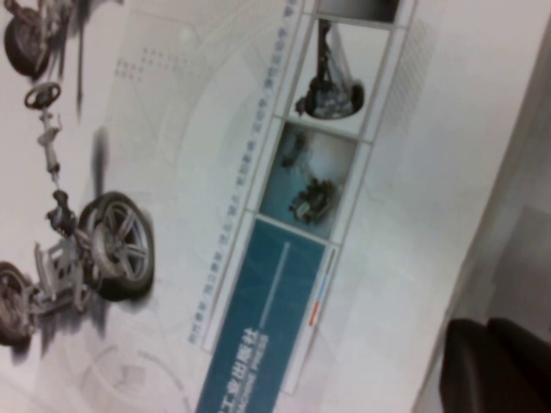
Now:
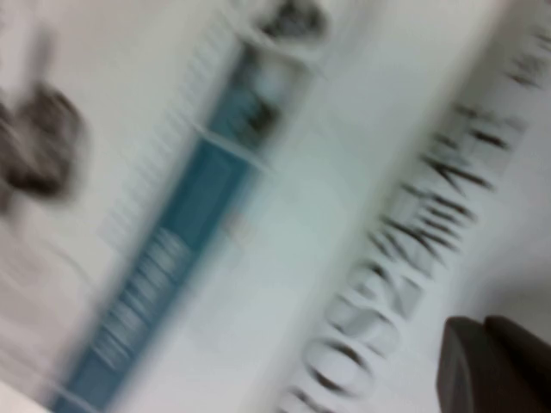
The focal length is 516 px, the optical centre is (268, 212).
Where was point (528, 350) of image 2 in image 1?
on the gripper
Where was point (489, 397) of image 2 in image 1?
on the gripper
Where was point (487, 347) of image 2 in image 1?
on the gripper
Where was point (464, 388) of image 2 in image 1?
on the gripper
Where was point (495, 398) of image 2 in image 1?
on the gripper
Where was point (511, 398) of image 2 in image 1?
on the gripper
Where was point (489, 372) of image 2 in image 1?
on the gripper
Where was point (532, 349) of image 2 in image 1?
on the gripper
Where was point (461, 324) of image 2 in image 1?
on the gripper
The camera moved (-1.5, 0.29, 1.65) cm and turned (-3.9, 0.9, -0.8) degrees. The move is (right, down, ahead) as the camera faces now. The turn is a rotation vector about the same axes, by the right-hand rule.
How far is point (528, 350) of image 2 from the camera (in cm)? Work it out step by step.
Match in image 1: it moves with the camera, so can't triangulate
Depth by eye ≈ 9.8 cm
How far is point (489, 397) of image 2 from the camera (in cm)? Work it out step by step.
Match in image 1: it moves with the camera, so can't triangulate
Depth by eye ≈ 8.3 cm
